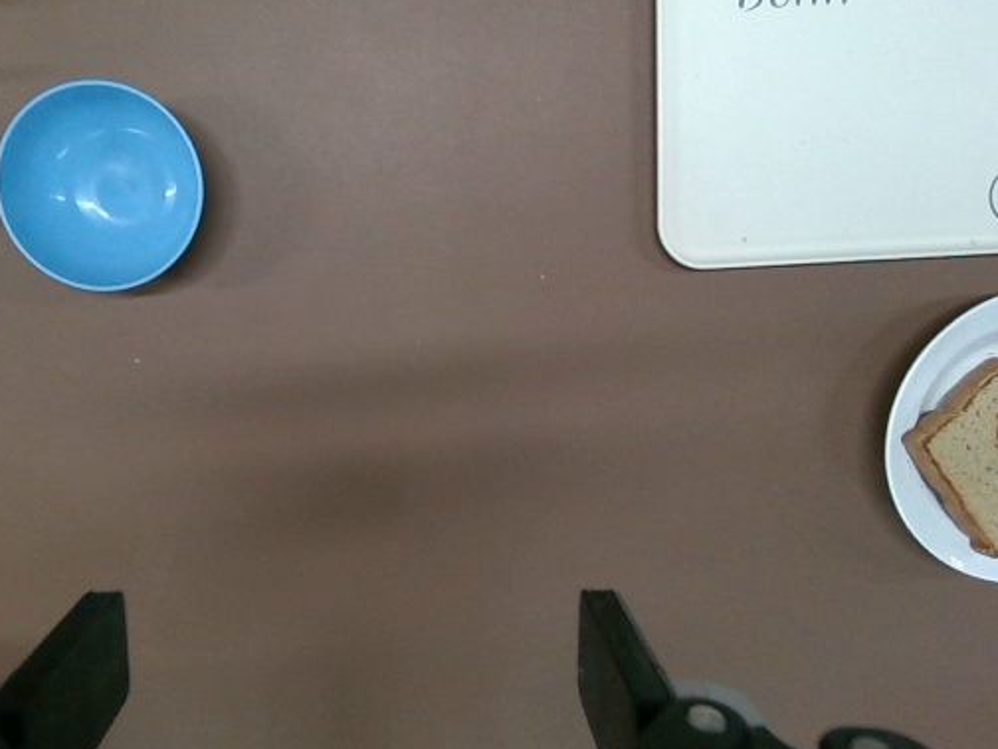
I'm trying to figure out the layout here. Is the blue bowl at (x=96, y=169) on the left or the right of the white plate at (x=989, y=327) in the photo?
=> left
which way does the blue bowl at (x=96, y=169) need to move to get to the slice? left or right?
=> right
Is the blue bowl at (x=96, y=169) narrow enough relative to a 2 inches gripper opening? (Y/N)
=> N
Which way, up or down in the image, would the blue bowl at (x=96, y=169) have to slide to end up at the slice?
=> down
